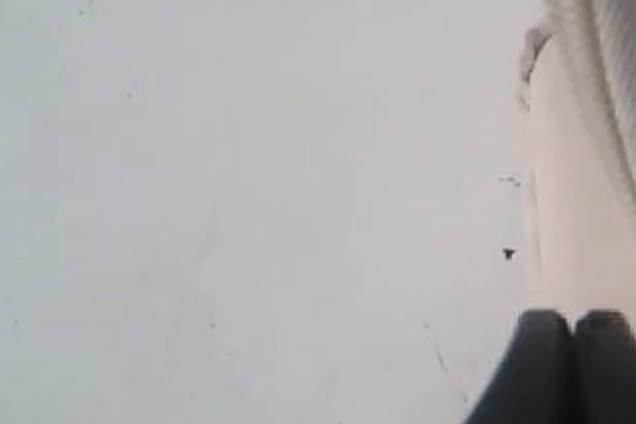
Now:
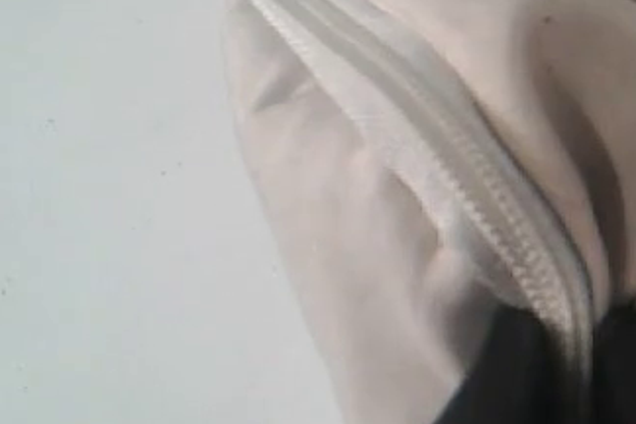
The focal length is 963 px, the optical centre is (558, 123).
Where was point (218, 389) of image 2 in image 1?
[293, 181]
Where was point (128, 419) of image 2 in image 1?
[207, 194]
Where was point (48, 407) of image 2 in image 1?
[136, 179]
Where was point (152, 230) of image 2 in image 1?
[258, 64]
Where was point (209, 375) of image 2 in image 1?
[287, 171]
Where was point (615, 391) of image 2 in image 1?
on the gripper
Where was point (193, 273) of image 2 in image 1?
[288, 97]
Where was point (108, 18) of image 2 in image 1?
out of view
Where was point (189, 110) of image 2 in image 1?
out of view
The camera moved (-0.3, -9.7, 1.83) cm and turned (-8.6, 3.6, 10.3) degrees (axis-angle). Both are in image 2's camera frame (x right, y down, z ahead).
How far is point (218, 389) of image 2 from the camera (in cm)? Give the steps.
In image 1: (293, 181)
Lens distortion: small
Without the rotation = (293, 181) rotated by (8.6, -3.6, -10.3) degrees = (229, 90)
Disparity in y = 90 - 389 = -299 px
Pixels from centre = 90 - 123 = -33 px
Depth = (focal length · move down - pixels from centre · move ahead) / disparity = (963 · (-9.7) - (-33) · 1.83) / (-299) = (-9341.1 - (-60.39)) / (-299) = -9280.71 / (-299) = 31.0 cm
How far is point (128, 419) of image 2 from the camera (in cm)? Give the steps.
In image 1: (207, 194)
Lens distortion: small
Without the rotation = (207, 194) rotated by (8.6, -3.6, -10.3) degrees = (145, 118)
Disparity in y = 118 - 419 = -301 px
Pixels from centre = 118 - 123 = -5 px
Depth = (focal length · move down - pixels from centre · move ahead) / disparity = (963 · (-9.7) - (-5) · 1.83) / (-301) = (-9341.1 - (-9.15)) / (-301) = -9331.95 / (-301) = 31.0 cm
